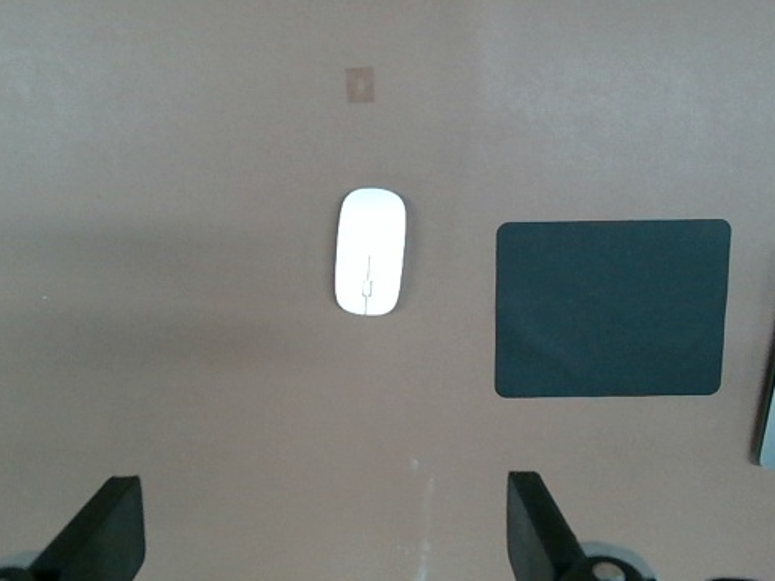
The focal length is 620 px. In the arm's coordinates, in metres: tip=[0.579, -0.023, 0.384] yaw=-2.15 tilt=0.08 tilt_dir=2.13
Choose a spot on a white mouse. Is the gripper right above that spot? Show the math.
White mouse: pixel (370, 226)
Where the gripper would land: (370, 254)
Offset right in the image ~ 0.001 m
Offset up in the image ~ 0.024 m
Image right, in the arm's axes = (cos(yaw), sin(yaw)) = (cos(-2.15), sin(-2.15)) = (-0.547, -0.837)
Image up, in the arm's axes = (-sin(yaw), cos(yaw)) = (0.837, -0.547)
Move = offset right * image right + offset up * image up = 0.001 * (-0.547, -0.837) + 0.024 * (0.837, -0.547) = (0.020, -0.014) m
Target = tip + move = (0.579, -0.023) + (0.020, -0.014) = (0.599, -0.037) m
Length of the move = sqrt(0.020**2 + (-0.014)**2) = 0.024 m
Lined up (within 0.02 m)? 0.024 >= 0.02, so no
